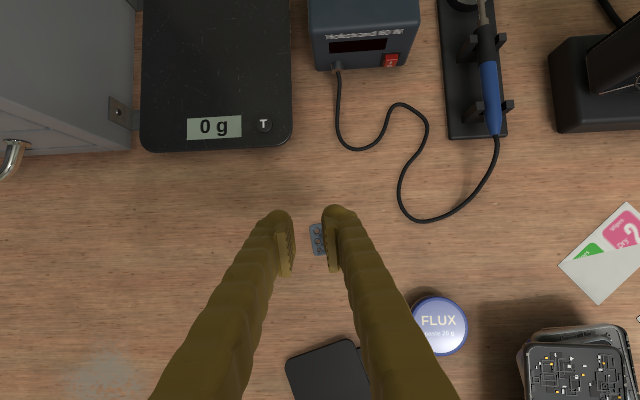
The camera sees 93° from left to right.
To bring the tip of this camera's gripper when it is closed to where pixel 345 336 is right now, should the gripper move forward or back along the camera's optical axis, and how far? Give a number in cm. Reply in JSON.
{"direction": "forward", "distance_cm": 8.0}

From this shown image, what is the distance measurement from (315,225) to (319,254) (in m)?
0.031

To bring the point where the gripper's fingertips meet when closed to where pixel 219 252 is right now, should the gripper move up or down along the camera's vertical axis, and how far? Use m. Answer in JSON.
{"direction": "down", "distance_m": 0.030}

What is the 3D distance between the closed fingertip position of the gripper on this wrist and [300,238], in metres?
0.095

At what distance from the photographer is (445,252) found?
0.314 meters

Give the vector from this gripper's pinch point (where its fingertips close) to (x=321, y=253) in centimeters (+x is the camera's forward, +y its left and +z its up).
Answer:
(8.9, -1.0, -3.0)

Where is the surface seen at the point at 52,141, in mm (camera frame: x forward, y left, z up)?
(309, 273, 60)

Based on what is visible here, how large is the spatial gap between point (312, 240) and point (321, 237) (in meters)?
0.010

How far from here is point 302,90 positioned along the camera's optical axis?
13.52 inches

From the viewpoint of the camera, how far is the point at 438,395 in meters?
0.072

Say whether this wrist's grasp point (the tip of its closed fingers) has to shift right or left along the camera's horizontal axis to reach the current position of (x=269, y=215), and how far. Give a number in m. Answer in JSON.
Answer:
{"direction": "left", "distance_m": 0.028}

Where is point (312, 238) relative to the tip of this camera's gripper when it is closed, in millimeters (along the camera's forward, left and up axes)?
(91, -1, -14)

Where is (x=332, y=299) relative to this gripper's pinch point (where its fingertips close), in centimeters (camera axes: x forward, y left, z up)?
(8.5, -2.2, -7.7)

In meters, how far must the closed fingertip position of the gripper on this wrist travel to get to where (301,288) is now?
0.111

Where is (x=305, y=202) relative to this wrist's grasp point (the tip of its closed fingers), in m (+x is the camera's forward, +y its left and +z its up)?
(0.097, 0.007, 0.024)

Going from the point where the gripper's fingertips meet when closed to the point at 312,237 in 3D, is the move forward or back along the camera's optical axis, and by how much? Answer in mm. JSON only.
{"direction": "forward", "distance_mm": 91}

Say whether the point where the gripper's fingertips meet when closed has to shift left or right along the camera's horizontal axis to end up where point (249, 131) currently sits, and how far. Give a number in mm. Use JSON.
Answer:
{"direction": "left", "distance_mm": 66}

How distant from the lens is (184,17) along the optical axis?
0.343 m

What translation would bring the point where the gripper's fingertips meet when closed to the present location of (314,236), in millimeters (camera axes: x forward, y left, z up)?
(91, -3, -12)
